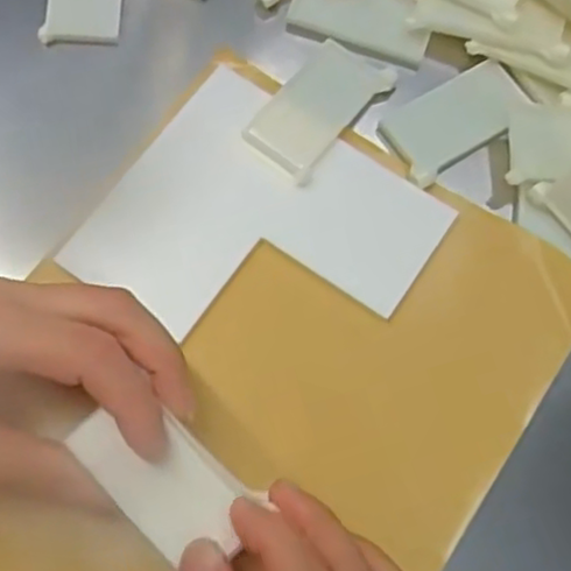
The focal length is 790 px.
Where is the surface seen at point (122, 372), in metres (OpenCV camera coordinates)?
(-0.054, 0.029, 0.263)

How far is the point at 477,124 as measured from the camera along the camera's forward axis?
0.38 metres

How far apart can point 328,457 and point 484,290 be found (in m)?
0.10

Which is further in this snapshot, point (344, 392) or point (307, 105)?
point (307, 105)

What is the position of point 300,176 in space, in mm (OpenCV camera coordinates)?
(7, -49, 361)

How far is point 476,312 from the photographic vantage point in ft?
1.14

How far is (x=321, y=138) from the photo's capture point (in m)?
0.37

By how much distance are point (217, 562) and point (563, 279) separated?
7.66 inches

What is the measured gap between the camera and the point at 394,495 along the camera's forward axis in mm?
326

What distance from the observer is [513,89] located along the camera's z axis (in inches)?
15.12

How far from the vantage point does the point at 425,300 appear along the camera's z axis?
35.1cm

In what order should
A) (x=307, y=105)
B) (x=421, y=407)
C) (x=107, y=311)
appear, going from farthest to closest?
(x=307, y=105)
(x=421, y=407)
(x=107, y=311)

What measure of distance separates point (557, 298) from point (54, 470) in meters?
0.22

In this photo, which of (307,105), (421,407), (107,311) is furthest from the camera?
(307,105)

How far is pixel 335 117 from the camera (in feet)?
1.22

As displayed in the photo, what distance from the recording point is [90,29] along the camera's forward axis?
1.229 ft

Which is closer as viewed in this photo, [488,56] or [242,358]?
[242,358]

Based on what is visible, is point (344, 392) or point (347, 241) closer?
point (344, 392)

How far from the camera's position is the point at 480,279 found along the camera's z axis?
35.2 centimetres

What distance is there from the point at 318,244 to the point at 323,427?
9.3 centimetres

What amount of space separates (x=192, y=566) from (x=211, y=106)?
20.4 cm

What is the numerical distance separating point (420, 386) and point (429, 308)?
0.04 m

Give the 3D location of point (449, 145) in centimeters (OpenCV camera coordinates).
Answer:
(7.7, -6.6, 37.8)
